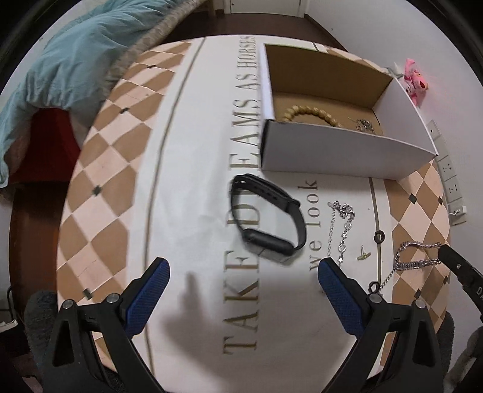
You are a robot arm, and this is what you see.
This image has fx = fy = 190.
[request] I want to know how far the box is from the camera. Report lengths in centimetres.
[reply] 17.5 cm.
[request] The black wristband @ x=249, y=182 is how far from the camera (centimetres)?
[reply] 15.4 cm.
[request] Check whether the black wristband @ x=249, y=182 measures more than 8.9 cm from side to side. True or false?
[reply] False.
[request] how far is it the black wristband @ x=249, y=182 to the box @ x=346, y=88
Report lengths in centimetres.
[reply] 18.4 cm.
